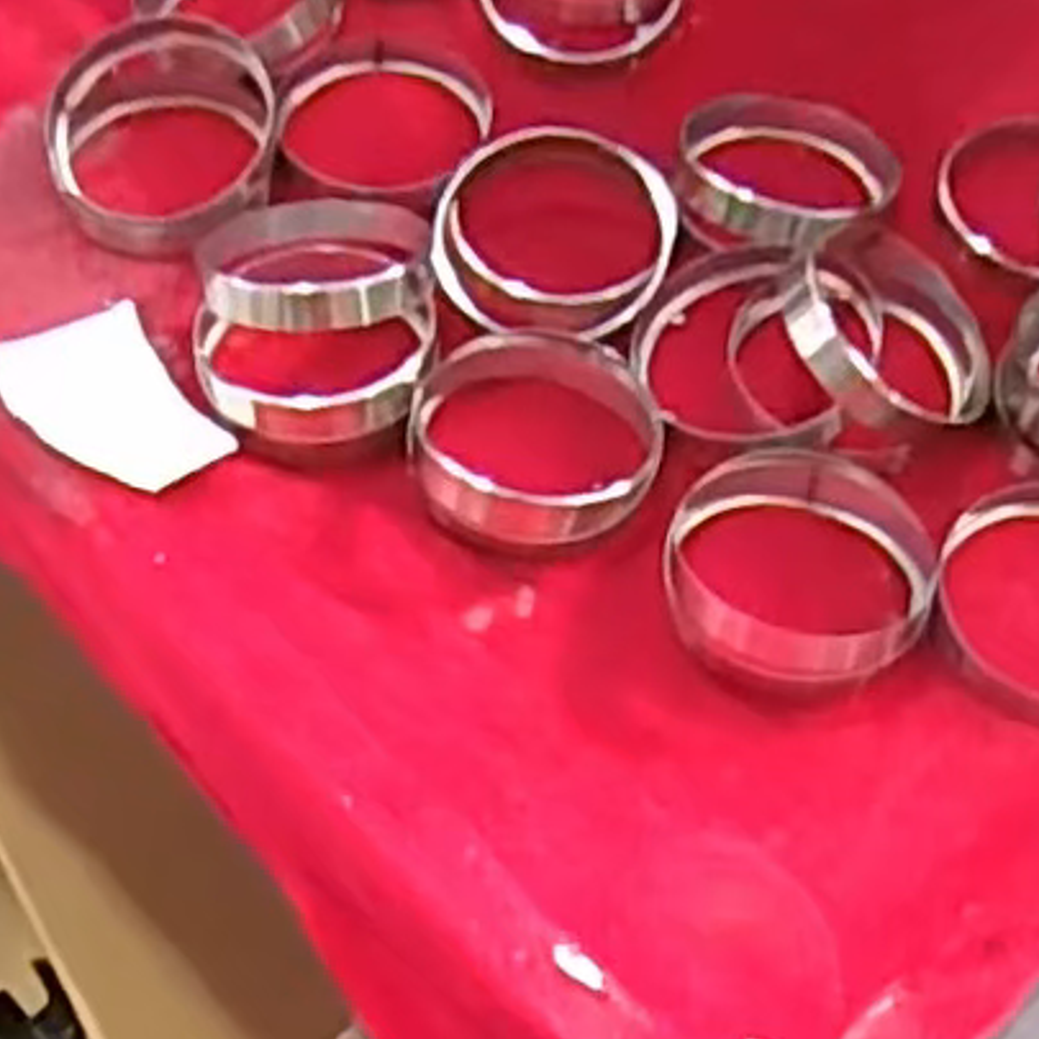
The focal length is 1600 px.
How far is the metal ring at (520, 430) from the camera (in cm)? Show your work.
Edge pixels: (406, 436), (665, 436)
True size ≈ 7.2 cm
Size in pixels = 665 - 406 = 259 px
Distance = focal length × true size / size in pixels = 1600 × 7.2 / 259 = 44.5 cm
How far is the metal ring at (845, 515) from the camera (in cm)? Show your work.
Edge pixels: (661, 566), (936, 566)
True size ≈ 7.5 cm
Size in pixels = 936 - 661 = 275 px
Distance = focal length × true size / size in pixels = 1600 × 7.5 / 275 = 43.6 cm
